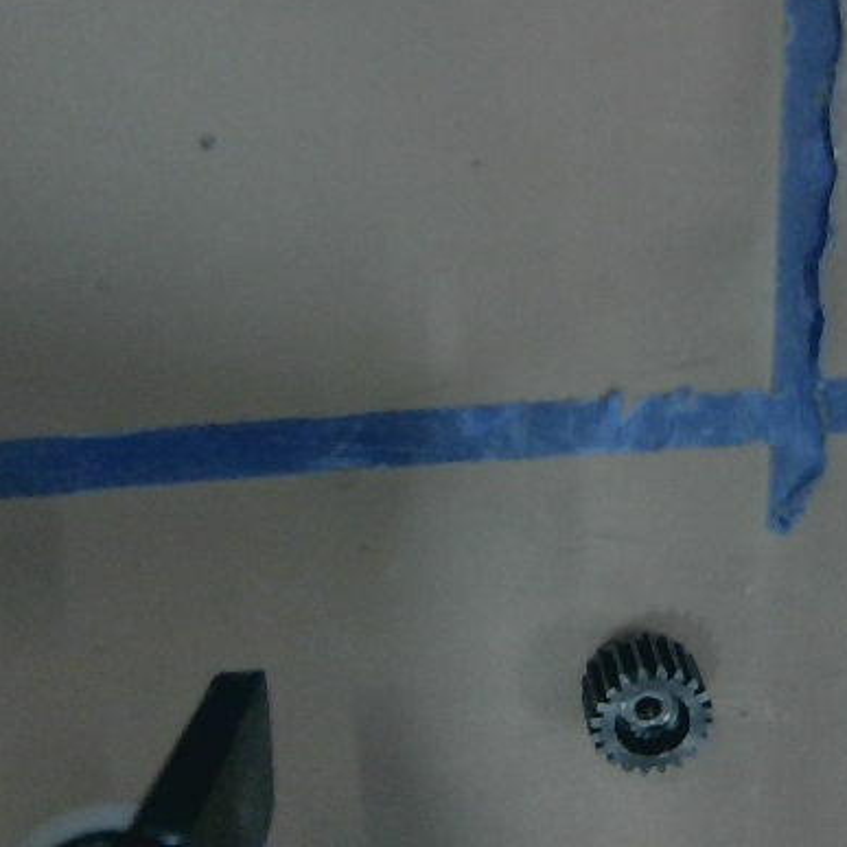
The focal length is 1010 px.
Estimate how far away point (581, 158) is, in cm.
15.9
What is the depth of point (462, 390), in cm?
16.8
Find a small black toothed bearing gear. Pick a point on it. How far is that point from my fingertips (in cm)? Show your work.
Where the fingertips would meet: pixel (572, 689), depth ≈ 16.0 cm
Small black toothed bearing gear: pixel (646, 699), depth ≈ 17.9 cm
Ahead = object depth - fingertip depth = 17.9 - 16.0 = 1.9 cm
Right of the fingertips ≈ 1.4 cm
Down from the fingertips ≈ 0.8 cm
Distance = √(ahead² + right² + down²) = √(1.9² + 1.4² + 0.8²) = 2.5 cm
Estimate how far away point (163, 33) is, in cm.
15.1
